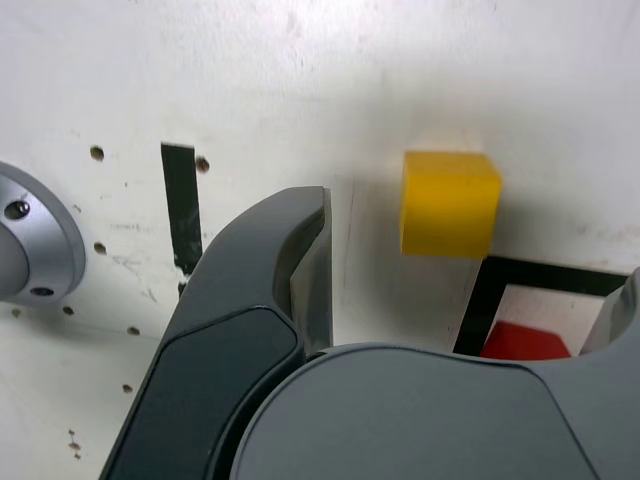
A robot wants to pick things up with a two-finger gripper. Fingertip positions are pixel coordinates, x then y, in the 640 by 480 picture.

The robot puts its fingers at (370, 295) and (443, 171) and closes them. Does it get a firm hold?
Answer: No

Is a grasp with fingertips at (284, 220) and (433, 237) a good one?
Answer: No

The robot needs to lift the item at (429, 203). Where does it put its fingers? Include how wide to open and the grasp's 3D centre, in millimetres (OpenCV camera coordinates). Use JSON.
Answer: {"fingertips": [[381, 192], [503, 198]], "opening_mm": 62, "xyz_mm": [65, -24, 202]}

